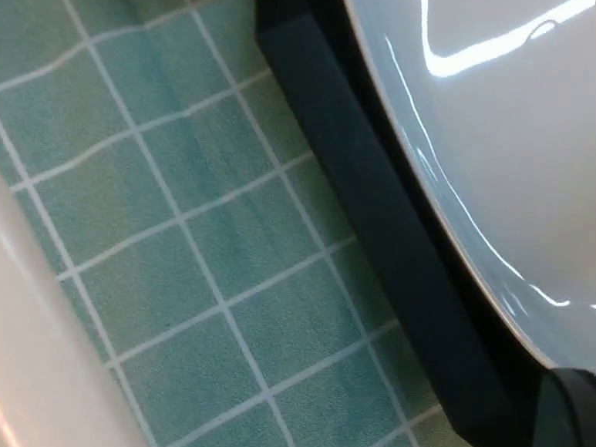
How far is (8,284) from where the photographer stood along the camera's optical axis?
136mm

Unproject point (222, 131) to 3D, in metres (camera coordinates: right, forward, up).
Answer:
(-0.031, 0.294, 0.038)

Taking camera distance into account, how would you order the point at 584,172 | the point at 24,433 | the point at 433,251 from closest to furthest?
the point at 24,433, the point at 433,251, the point at 584,172

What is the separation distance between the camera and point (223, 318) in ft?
0.924

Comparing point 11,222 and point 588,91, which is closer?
point 11,222

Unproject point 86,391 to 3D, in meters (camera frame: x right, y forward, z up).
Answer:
(-0.041, 0.137, -0.033)

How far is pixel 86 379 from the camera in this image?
0.138 meters

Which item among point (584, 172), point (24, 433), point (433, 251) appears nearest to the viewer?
point (24, 433)

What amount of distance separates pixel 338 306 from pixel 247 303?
37 mm

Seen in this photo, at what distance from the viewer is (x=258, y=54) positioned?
0.986 ft

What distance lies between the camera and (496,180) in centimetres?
29.8

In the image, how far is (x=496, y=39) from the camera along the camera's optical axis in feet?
1.021

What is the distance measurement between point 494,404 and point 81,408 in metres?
0.173

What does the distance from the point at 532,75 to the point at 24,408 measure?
10.19 inches

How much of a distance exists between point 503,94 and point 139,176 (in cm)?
16.1

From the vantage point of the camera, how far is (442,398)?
258 mm

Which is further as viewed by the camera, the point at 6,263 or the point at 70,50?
the point at 70,50

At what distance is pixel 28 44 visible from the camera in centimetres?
28.8

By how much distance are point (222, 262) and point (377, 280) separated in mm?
65

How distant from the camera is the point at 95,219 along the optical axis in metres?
0.281

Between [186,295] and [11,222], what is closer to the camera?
[11,222]

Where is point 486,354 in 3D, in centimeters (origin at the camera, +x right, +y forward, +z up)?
(7.2, 26.4, -5.0)

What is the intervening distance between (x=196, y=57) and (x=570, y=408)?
235 millimetres
